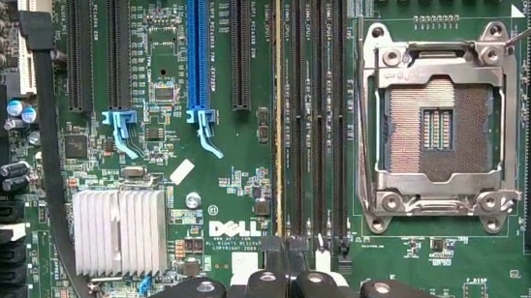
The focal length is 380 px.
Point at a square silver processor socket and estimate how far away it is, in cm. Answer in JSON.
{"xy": [440, 130], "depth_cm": 18.4}
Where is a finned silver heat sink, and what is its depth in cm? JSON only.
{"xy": [119, 228], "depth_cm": 19.0}
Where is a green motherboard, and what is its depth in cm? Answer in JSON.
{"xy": [220, 202], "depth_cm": 19.4}
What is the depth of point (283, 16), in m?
0.186
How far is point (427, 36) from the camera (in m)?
0.184
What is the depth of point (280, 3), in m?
0.185
